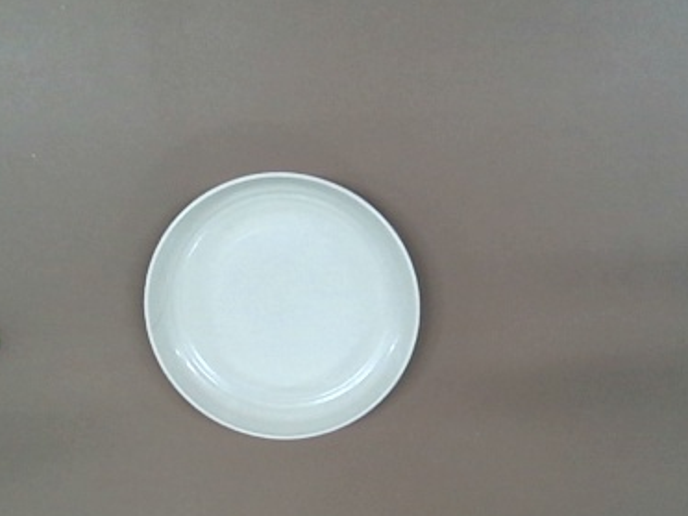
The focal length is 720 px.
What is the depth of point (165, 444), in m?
0.568
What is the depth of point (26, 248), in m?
0.529
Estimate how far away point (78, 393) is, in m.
0.558
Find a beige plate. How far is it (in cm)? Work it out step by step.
Location: (283, 304)
Edge pixels: (143, 306), (420, 306)
Apparent span = 420 - 143 = 277 px
Real span ~ 19.9 cm
Depth = focal length * real span / apparent span = 720 * 19.9 / 277 = 51.7 cm
